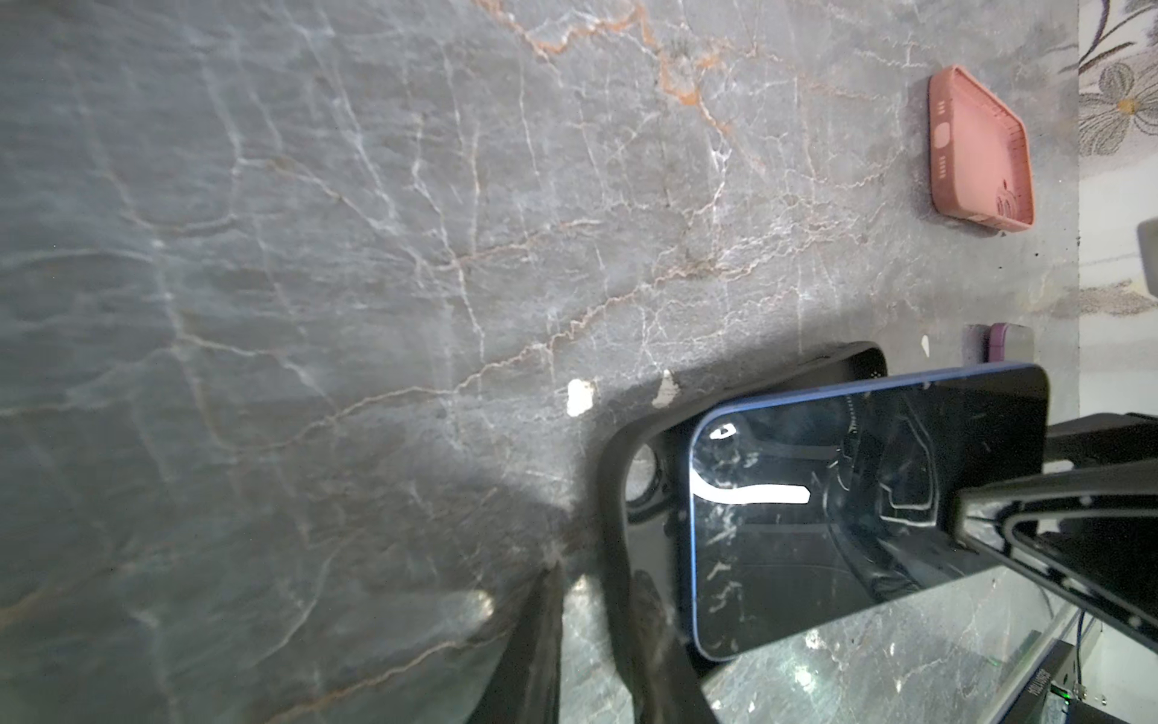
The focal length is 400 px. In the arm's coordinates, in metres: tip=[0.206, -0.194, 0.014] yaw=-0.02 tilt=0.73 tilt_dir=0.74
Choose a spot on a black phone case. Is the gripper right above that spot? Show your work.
Black phone case: pixel (617, 501)
Going straight down, the gripper lands at: (568, 574)
Offset right in the picture ≈ 0.009 m
Offset up in the picture ≈ 0.018 m
Picture right, in the arm's axes = (cos(yaw), sin(yaw)) = (cos(-0.02), sin(-0.02)) = (1.000, -0.020)
Picture up, in the arm's axes = (-sin(yaw), cos(yaw)) = (0.020, 1.000)
Move = offset right · picture right + offset up · picture up = 0.009 · (1.000, -0.020) + 0.018 · (0.020, 1.000) = (0.009, 0.018) m
Goal = tip + move = (0.206, -0.194) + (0.009, 0.018) = (0.215, -0.176) m
Length of the move = √(0.009² + 0.018²) = 0.02012 m
Lined up (within 0.02 m)? 0.02012 ≥ 0.02, so no
